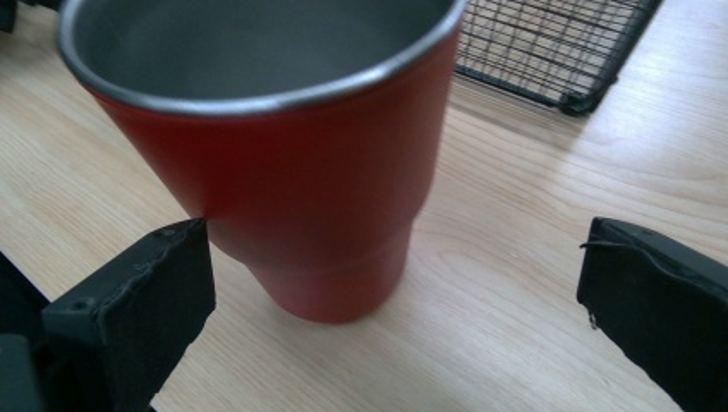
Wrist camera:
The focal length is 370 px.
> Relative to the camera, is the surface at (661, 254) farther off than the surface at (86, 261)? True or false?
false
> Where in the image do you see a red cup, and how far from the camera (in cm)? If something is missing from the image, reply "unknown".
(292, 172), 7.5 centimetres
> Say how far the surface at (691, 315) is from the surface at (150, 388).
Around 9.4 centimetres, point to point.
